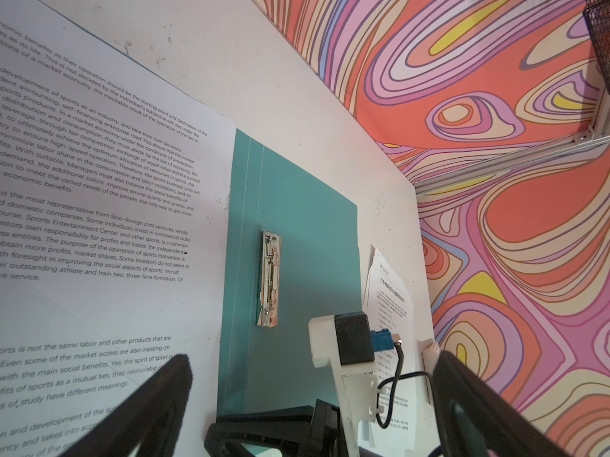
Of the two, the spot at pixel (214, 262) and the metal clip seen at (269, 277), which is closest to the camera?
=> spot at pixel (214, 262)
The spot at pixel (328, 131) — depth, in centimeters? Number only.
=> 47
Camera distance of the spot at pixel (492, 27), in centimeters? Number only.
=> 44
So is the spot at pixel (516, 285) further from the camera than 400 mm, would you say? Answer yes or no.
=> Yes.
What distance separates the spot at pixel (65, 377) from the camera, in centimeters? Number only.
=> 16
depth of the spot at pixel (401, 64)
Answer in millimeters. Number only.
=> 505
